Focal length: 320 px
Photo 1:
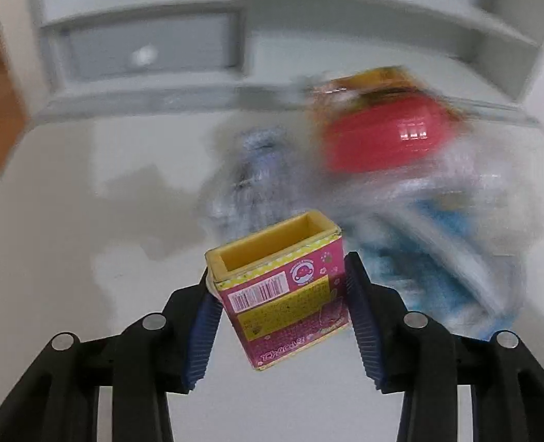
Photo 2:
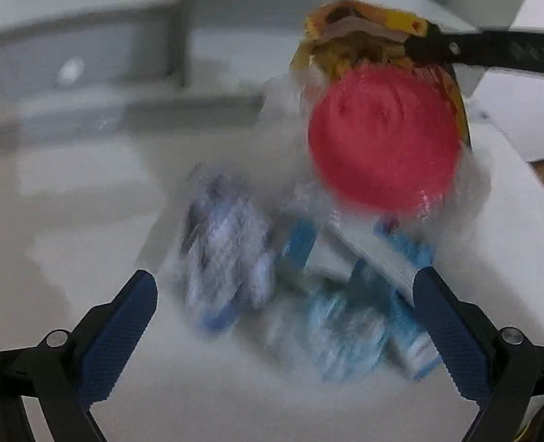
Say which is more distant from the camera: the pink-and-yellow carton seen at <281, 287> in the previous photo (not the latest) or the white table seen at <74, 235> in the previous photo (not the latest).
white table

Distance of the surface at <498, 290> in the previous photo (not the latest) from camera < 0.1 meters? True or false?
False

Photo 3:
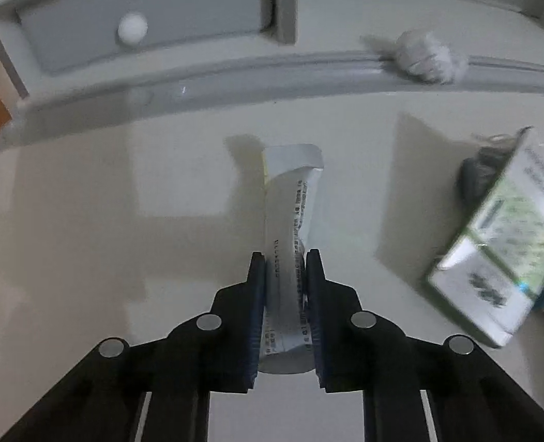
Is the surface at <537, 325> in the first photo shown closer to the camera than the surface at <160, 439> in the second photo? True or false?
False

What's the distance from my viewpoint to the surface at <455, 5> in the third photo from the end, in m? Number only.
0.346

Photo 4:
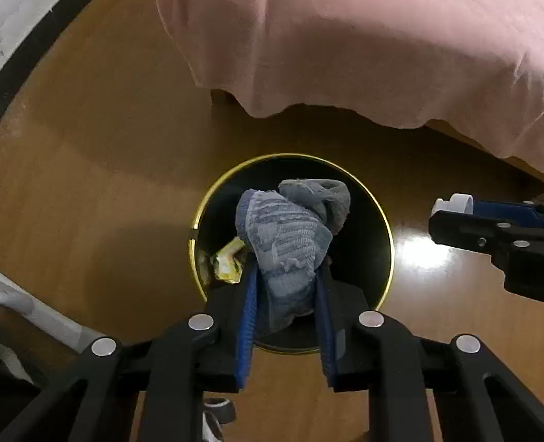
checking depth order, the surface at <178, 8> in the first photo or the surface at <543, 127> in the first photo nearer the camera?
surface at <178, 8> in the first photo

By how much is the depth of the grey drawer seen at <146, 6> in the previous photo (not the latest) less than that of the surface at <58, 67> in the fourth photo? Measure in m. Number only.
0.439

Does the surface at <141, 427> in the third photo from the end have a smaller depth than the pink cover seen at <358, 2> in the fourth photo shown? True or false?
True

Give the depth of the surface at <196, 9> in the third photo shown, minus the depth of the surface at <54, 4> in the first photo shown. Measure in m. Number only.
-0.043

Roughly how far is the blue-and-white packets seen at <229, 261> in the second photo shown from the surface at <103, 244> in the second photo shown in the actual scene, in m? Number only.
0.096

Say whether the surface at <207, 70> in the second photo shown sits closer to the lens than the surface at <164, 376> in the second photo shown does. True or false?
False

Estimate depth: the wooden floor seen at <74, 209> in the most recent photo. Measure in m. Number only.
0.553

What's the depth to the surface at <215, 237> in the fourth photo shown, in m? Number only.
0.416

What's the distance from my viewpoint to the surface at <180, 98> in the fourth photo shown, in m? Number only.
0.644

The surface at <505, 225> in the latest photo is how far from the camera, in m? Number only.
0.112

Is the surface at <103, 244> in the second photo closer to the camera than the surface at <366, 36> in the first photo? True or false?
True

